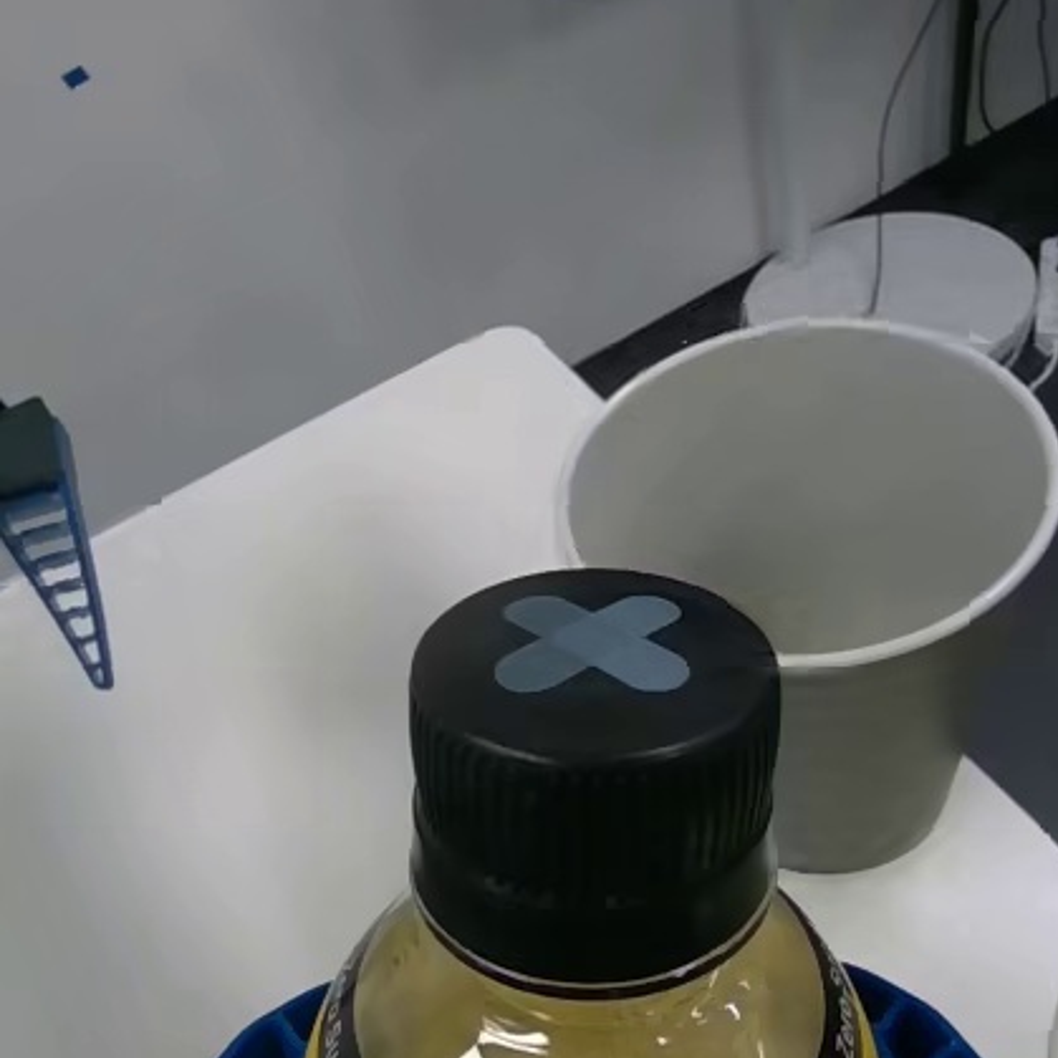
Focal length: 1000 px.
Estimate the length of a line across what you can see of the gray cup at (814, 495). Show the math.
Physical size ≈ 20.8 cm
Endpoints: (708, 344), (964, 708)
Apparent size = sqrt((964 - 708)^2 + (708 - 344)^2) = 445 px
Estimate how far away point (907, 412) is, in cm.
47.9
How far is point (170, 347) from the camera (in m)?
1.627
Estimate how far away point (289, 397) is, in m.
1.801
